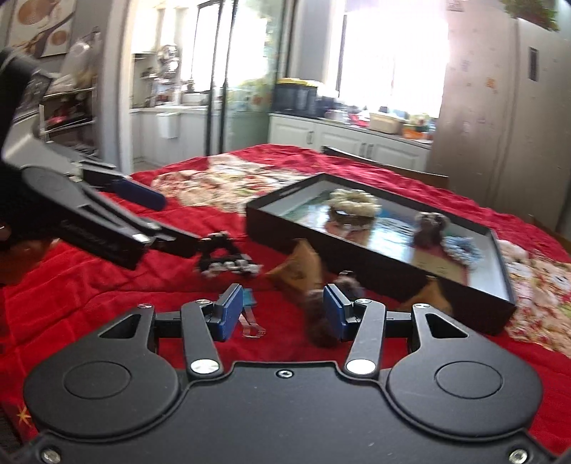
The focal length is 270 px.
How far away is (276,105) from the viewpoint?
2.18m

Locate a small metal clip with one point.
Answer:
(252, 321)

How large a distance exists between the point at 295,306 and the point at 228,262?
68mm

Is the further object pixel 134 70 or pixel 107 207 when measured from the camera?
pixel 134 70

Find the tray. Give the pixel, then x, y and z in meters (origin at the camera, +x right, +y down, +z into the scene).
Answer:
(393, 286), at (0.104, 0.058, 0.234)

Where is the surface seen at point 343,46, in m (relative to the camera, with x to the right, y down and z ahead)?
(0.561, -1.678, 2.057)

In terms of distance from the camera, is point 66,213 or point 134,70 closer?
point 66,213

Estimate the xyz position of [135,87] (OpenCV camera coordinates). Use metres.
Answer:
(-2.279, -2.112, 3.216)

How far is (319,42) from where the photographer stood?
6.803 feet

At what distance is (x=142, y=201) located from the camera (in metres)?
0.22

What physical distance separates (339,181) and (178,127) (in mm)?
2781

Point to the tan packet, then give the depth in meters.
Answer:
(303, 266), 0.224 meters

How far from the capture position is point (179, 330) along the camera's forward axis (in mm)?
82

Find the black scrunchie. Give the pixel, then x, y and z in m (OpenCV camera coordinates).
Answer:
[225,259], at (-0.050, 0.029, 0.222)

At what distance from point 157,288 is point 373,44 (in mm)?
2549

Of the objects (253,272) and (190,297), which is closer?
(190,297)

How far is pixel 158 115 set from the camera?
8.867 feet

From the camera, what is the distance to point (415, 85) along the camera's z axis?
181.1cm

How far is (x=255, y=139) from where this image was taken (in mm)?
2362

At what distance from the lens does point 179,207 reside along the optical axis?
37.8 centimetres

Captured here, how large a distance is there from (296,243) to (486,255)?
0.937 ft

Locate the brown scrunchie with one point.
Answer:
[321, 318]
